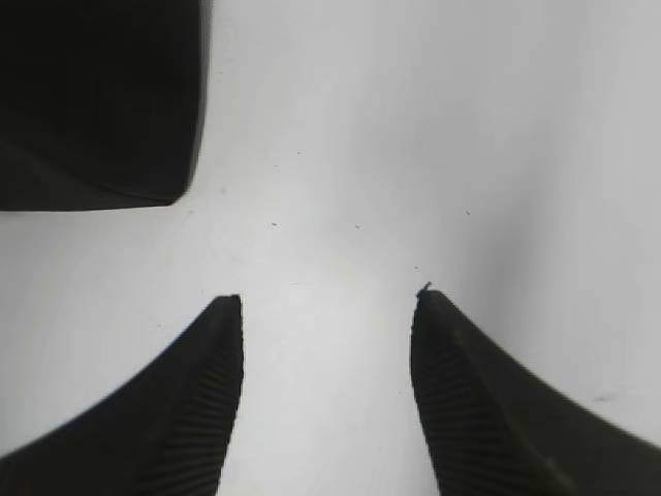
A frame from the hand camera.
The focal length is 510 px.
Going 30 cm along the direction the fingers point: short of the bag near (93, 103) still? nope
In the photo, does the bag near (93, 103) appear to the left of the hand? yep
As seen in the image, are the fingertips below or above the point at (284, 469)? above
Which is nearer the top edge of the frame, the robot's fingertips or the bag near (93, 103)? the bag near (93, 103)
